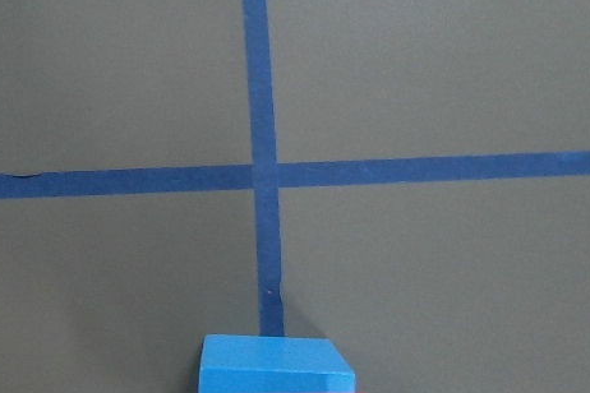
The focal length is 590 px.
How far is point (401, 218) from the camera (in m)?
0.244
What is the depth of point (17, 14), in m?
0.241
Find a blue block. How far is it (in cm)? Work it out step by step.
Location: (240, 365)
Endpoints: (201, 366), (349, 366)
Span in the image = 349 - 201 = 148 px
True span ≈ 5.0 cm
Depth = focal length * true span / span in the image = 590 * 5.0 / 148 = 19.9 cm
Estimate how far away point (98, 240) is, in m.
0.239
